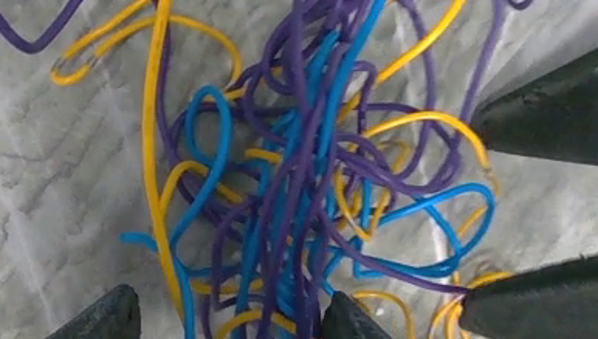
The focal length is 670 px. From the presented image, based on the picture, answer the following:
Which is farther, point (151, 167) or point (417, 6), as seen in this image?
point (417, 6)

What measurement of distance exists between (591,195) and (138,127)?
0.155 metres

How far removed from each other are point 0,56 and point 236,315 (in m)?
0.073

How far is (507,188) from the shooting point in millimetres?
207

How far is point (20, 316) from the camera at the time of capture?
14.3 centimetres

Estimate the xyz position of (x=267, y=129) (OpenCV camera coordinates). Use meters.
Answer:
(-0.008, -0.009, 0.156)

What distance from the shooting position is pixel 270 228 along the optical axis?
0.137 metres

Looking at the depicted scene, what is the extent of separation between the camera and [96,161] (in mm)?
144

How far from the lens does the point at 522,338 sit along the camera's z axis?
14.3cm

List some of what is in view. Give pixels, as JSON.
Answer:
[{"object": "cables", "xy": [301, 158]}]

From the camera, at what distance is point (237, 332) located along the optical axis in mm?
151

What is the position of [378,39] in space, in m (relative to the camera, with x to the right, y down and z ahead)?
(0.020, -0.032, 0.172)

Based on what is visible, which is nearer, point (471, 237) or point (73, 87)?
point (73, 87)

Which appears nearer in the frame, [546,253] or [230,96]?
[230,96]

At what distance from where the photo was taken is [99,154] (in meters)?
0.144

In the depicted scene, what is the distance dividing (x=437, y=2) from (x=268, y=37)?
0.161 ft

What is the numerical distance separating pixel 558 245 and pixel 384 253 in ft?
0.232

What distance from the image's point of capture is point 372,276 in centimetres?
18.7
